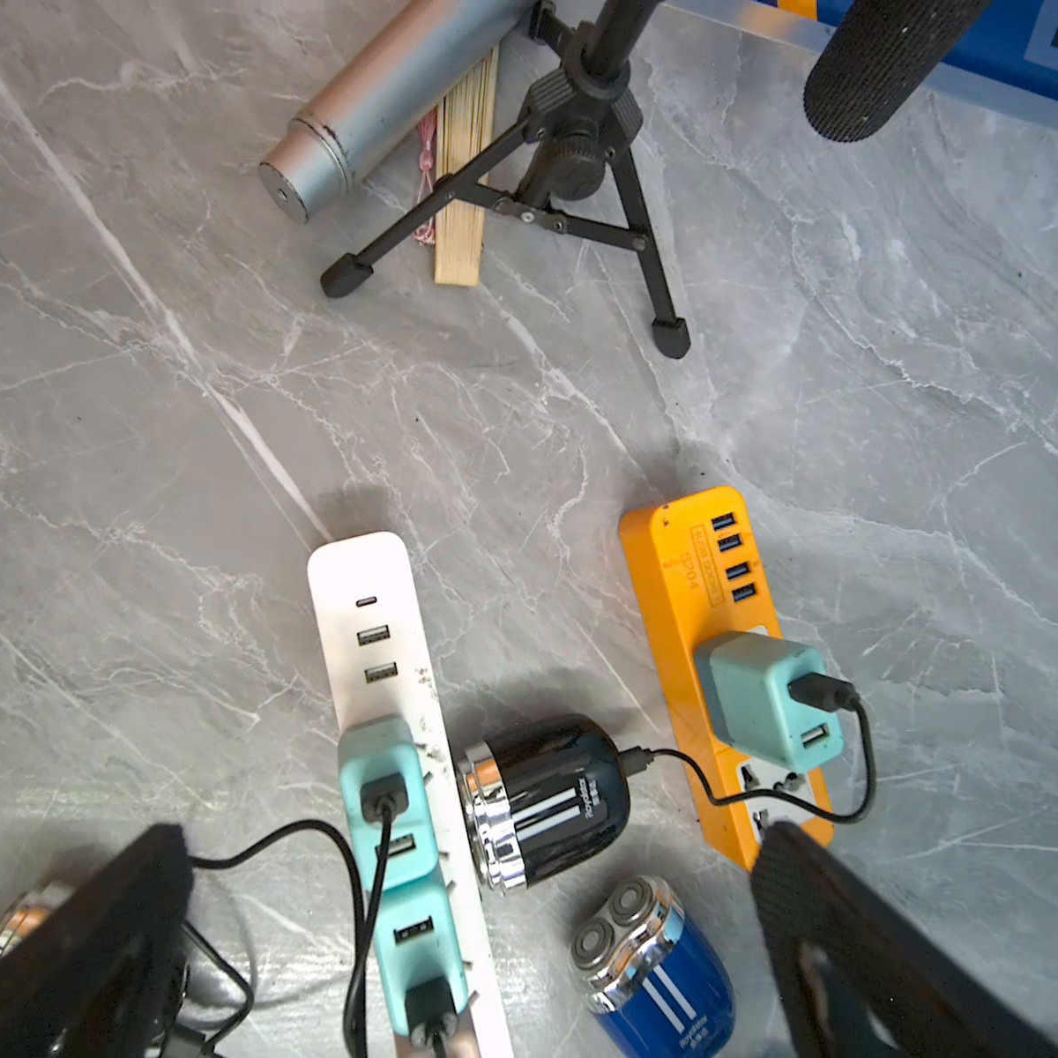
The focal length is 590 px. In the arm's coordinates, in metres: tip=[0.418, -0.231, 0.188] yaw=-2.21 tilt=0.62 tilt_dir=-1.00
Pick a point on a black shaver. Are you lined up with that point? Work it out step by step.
Black shaver: at (553, 798)
Spot straight below the gripper: (388, 697)
Error right in the picture: about 0.066 m
Error up in the picture: about -0.040 m
Picture right, in the arm's axes = (cos(yaw), sin(yaw)) = (cos(-2.21), sin(-2.21)) = (-0.597, -0.803)
Picture up, in the arm's axes = (-sin(yaw), cos(yaw)) = (0.803, -0.597)
Move = error right * picture right + error up * picture up = 0.066 * (-0.597, -0.803) + (-0.040) * (0.803, -0.597) = (-0.072, -0.029) m
Goal = tip + move = (0.418, -0.231) + (-0.072, -0.029) = (0.346, -0.260) m
Length of the move = sqrt((-0.072)^2 + (-0.029)^2) = 0.078 m
Lined up (within 0.02 m)? 0.078 >= 0.02, so no
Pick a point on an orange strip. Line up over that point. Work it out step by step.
Orange strip: at (674, 586)
Spot straight below the gripper: (388, 697)
Error right in the picture: about 0.124 m
Error up in the picture: about 0.040 m
Picture right, in the arm's axes = (cos(yaw), sin(yaw)) = (cos(-2.21), sin(-2.21)) = (-0.597, -0.803)
Picture up, in the arm's axes = (-sin(yaw), cos(yaw)) = (0.803, -0.597)
Move = error right * picture right + error up * picture up = 0.124 * (-0.597, -0.803) + 0.040 * (0.803, -0.597) = (-0.042, -0.123) m
Goal = tip + move = (0.418, -0.231) + (-0.042, -0.123) = (0.376, -0.354) m
Length of the move = sqrt((-0.042)^2 + (-0.123)^2) = 0.130 m
Lined up before moving (within 0.02 m)? 0.130 >= 0.02, so no
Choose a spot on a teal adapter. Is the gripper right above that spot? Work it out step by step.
Teal adapter: at (761, 695)
Spot straight below the gripper: (388, 697)
Error right in the picture: about 0.132 m
Error up in the picture: about 0.001 m
Picture right, in the arm's axes = (cos(yaw), sin(yaw)) = (cos(-2.21), sin(-2.21)) = (-0.597, -0.803)
Picture up, in the arm's axes = (-sin(yaw), cos(yaw)) = (0.803, -0.597)
Move = error right * picture right + error up * picture up = 0.132 * (-0.597, -0.803) + 0.001 * (0.803, -0.597) = (-0.078, -0.107) m
Goal = tip + move = (0.418, -0.231) + (-0.078, -0.107) = (0.340, -0.338) m
Length of the move = sqrt((-0.078)^2 + (-0.107)^2) = 0.132 m
Lined up (within 0.02 m)? 0.132 >= 0.02, so no
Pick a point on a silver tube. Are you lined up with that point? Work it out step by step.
Silver tube: at (382, 100)
Spot straight below the gripper: (388, 697)
Error right in the picture: about -0.006 m
Error up in the picture: about 0.221 m
Picture right, in the arm's axes = (cos(yaw), sin(yaw)) = (cos(-2.21), sin(-2.21)) = (-0.597, -0.803)
Picture up, in the arm's axes = (-sin(yaw), cos(yaw)) = (0.803, -0.597)
Move = error right * picture right + error up * picture up = -0.006 * (-0.597, -0.803) + 0.221 * (0.803, -0.597) = (0.181, -0.127) m
Goal = tip + move = (0.418, -0.231) + (0.181, -0.127) = (0.599, -0.358) m
Length of the move = sqrt(0.181^2 + (-0.127)^2) = 0.221 m
Lined up (within 0.02 m)? 0.221 >= 0.02, so no
